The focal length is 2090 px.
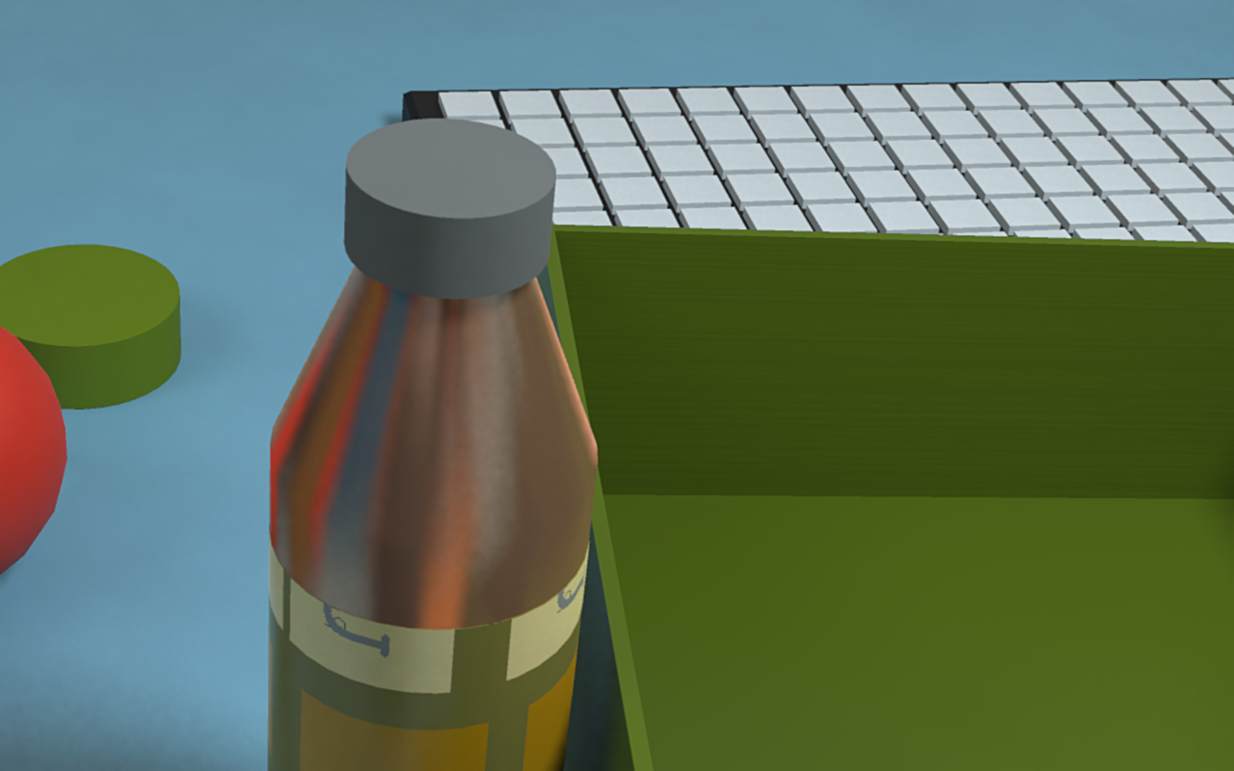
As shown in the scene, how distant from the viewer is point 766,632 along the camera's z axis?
0.465 meters

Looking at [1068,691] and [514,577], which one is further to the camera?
[1068,691]

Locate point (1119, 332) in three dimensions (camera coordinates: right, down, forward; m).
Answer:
(0.118, -0.013, 0.492)

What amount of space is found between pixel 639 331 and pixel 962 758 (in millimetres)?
119

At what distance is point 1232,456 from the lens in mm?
518

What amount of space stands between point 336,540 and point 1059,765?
0.195 m

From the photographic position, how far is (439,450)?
0.302m

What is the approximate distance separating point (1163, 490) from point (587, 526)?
240 mm

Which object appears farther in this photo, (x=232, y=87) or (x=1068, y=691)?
(x=232, y=87)

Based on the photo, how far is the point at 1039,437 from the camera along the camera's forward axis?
1.664 feet

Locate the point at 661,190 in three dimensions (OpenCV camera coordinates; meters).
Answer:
(0.013, -0.057, 0.609)

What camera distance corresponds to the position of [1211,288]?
1.602 ft

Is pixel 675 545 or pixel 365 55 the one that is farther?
pixel 365 55

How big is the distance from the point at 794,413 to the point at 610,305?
0.180 feet

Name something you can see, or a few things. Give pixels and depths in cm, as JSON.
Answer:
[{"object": "bottle", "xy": [431, 476], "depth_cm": 30.2}]

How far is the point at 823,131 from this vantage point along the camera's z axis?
64.5cm

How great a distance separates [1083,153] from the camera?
64.9cm

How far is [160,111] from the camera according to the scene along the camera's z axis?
25.59 inches
